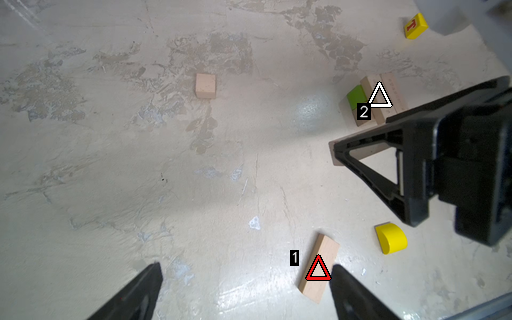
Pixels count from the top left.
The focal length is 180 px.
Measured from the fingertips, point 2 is 30.8 cm away.
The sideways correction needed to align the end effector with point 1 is 9.9 cm right.
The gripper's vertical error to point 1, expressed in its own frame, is 14.4 cm down.
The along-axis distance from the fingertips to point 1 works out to 8.6 cm.
